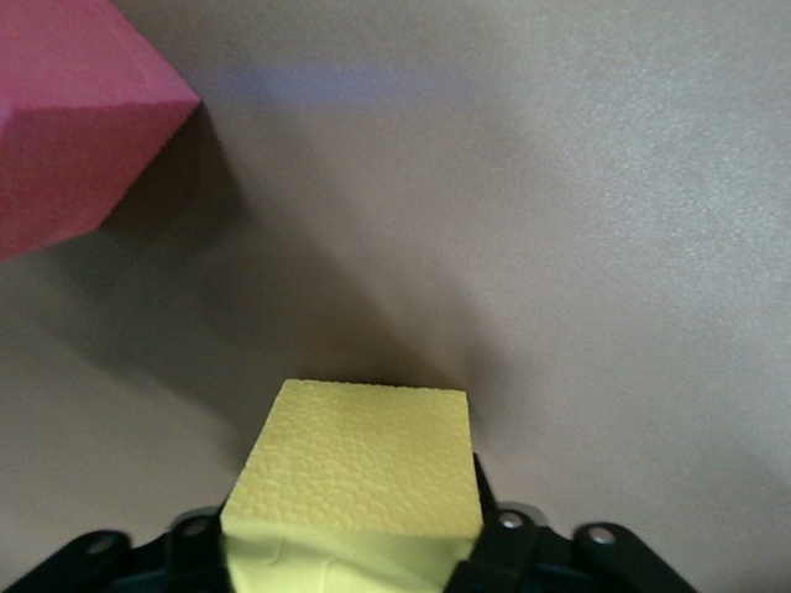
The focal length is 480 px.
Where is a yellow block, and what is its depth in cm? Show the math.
Pixel: (355, 493)
Opposite edges: (235, 486), (476, 486)
Span in pixels = 476 - 235 = 241 px
Physical span ≈ 5.9 cm
Depth = focal length * physical span / span in pixels = 480 * 5.9 / 241 = 11.8 cm
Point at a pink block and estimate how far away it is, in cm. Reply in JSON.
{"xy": [92, 101], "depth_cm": 9.6}
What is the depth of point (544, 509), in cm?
17.0
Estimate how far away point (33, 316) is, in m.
0.171
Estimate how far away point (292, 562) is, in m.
0.108
